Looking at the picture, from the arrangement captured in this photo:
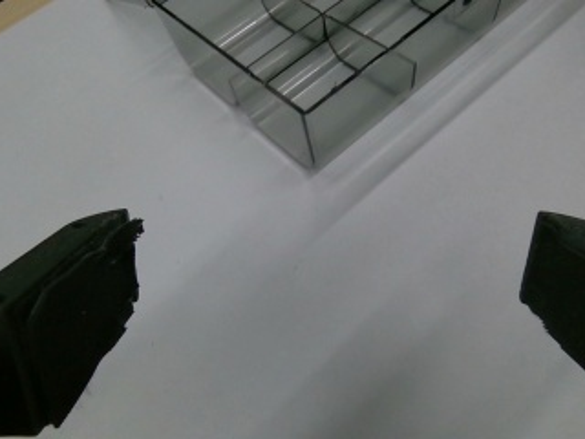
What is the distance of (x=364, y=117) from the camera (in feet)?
0.590

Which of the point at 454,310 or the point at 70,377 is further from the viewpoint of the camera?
the point at 454,310

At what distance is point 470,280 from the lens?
150 mm

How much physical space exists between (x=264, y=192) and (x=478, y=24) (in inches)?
5.24

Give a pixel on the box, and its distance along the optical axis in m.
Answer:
(322,74), 0.215 m

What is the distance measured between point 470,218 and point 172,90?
7.02 inches

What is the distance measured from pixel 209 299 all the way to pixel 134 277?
8.3 centimetres

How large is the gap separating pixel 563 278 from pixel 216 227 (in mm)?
138

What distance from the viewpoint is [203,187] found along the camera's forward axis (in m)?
0.196

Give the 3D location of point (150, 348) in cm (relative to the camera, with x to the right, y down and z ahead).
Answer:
(-5.8, 5.2, 16.2)

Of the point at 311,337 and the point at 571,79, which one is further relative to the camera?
the point at 571,79

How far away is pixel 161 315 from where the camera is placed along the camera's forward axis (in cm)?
16.8

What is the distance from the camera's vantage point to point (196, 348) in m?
0.158

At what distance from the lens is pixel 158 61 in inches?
9.86

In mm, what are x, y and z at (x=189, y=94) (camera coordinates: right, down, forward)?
(-60, -72, 230)

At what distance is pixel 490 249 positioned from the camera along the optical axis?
15.4 cm

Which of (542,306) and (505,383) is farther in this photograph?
(505,383)

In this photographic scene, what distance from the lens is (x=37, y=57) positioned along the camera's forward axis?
0.278m
